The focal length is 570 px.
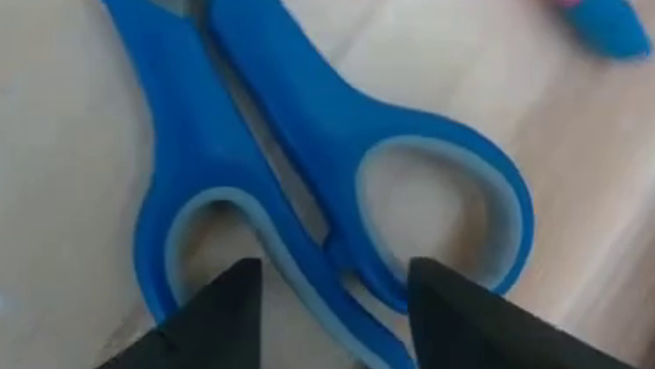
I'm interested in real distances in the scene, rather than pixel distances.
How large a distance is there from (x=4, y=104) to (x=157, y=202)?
30mm

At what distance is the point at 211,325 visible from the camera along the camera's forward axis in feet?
0.245

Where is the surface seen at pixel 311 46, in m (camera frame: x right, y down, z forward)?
(-0.003, -0.024, 0.099)

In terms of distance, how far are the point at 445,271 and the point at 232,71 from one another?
0.167 feet

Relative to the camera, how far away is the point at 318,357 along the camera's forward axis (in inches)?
4.53

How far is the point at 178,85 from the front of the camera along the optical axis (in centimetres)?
9.1

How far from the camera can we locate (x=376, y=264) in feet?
0.349

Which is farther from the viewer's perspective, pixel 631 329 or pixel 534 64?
pixel 631 329

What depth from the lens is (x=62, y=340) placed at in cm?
9.8

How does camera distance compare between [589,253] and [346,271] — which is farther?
[589,253]

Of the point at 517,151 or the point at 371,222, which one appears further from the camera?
the point at 517,151

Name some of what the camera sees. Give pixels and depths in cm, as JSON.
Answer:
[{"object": "blue-handled scissors", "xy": [244, 72], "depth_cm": 9.4}]

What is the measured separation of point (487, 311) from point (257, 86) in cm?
5.0

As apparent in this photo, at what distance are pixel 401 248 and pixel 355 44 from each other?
0.142 ft

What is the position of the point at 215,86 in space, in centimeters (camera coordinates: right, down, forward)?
(-1.9, -1.6, 9.3)

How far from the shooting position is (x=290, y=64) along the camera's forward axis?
3.81 inches

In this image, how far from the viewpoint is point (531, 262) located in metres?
0.140

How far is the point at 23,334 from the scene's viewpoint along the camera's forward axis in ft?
0.311
